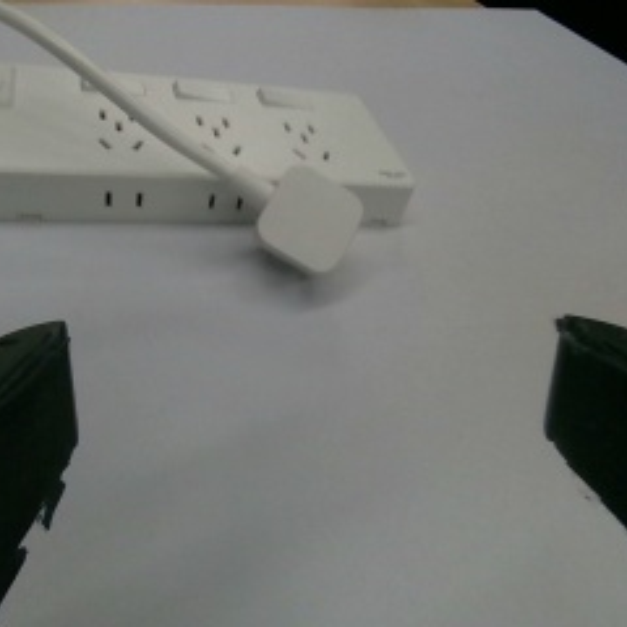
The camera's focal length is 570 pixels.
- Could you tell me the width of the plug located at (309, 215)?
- 3.5 centimetres
